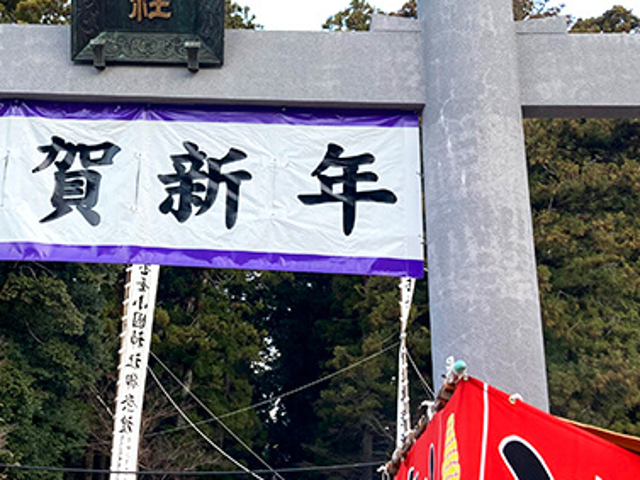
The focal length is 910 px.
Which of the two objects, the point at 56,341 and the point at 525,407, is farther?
the point at 56,341

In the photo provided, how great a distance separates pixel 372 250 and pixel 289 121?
1464 millimetres

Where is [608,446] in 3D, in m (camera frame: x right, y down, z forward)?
(0.93, 0.68, 3.22)

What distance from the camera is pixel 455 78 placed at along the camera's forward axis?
8.36 m

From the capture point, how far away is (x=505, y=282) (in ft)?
25.7

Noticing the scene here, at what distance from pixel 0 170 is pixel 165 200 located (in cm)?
163

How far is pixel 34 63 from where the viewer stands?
27.6 ft

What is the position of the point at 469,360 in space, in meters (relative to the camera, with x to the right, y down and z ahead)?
(1.17, 0.95, 7.62)

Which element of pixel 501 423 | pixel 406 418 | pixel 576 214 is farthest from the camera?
pixel 576 214

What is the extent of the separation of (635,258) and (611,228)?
1526 mm

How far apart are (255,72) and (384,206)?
5.69 ft

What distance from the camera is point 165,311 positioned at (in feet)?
102

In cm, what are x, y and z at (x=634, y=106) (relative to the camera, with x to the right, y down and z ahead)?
(276, -121, 861)

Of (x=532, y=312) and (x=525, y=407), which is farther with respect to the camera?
(x=532, y=312)

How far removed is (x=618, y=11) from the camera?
32.1 metres

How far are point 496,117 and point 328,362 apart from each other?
26992 millimetres

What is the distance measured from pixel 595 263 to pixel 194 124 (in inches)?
791

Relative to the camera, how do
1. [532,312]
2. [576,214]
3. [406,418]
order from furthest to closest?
[576,214] > [406,418] > [532,312]

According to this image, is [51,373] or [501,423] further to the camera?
[51,373]

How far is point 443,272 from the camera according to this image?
804cm

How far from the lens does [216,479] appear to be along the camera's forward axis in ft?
119

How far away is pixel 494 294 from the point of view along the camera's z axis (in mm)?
7810

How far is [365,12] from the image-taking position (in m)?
31.9
